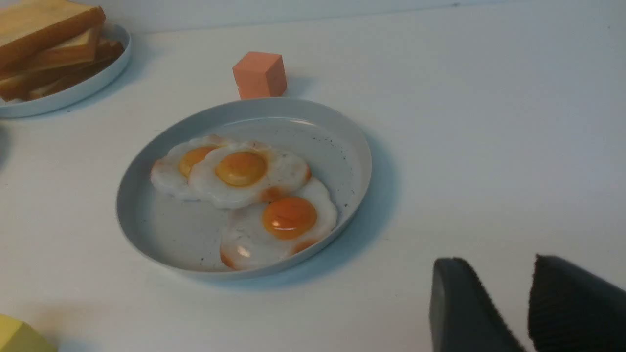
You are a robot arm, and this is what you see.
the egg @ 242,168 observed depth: 33.9 cm
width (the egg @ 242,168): 8.9 cm
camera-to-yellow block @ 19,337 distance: 23.5 cm
